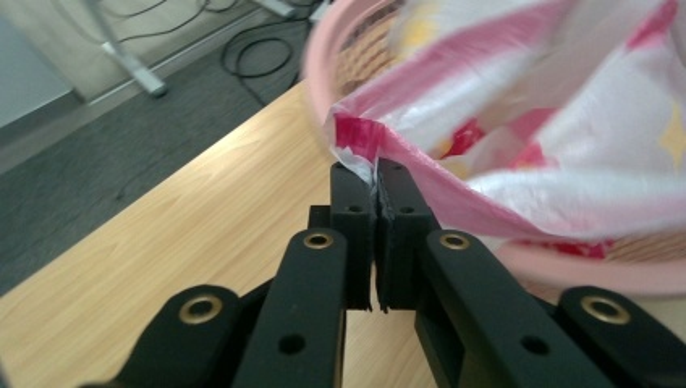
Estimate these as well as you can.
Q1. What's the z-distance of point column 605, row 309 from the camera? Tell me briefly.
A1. 61 millimeters.

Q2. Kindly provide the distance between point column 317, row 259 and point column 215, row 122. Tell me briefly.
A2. approx 1412 millimeters

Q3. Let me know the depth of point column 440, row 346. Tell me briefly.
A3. About 72 millimeters from the camera.

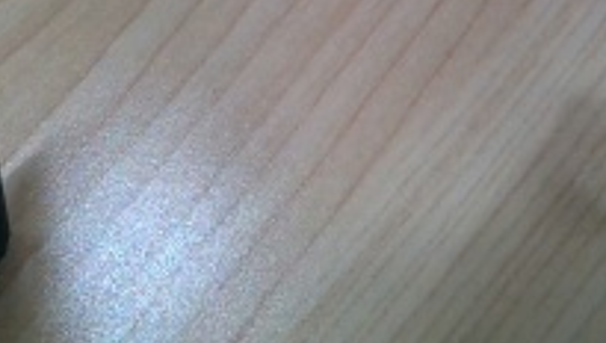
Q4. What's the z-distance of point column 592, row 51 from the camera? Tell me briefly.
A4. 110 millimeters.

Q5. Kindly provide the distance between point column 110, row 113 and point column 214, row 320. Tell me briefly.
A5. approx 37 millimeters

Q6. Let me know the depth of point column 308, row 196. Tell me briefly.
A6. About 99 millimeters from the camera.

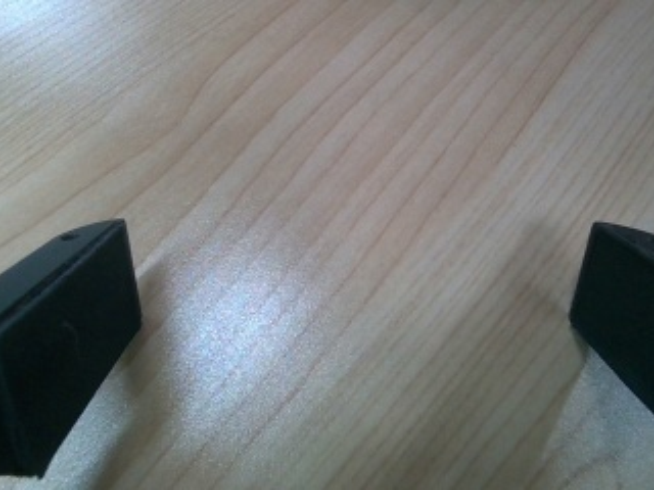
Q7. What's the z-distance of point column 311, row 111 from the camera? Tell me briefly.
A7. 118 millimeters.

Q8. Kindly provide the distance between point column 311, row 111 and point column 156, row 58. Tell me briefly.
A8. approx 48 millimeters

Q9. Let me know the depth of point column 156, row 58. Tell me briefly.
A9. About 124 millimeters from the camera.

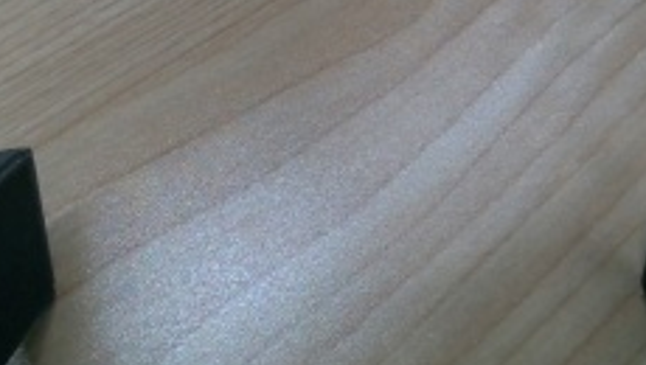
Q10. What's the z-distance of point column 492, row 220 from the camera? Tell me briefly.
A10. 102 millimeters.

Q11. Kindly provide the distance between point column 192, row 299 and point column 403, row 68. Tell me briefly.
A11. approx 56 millimeters

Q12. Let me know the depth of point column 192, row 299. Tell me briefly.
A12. About 95 millimeters from the camera.

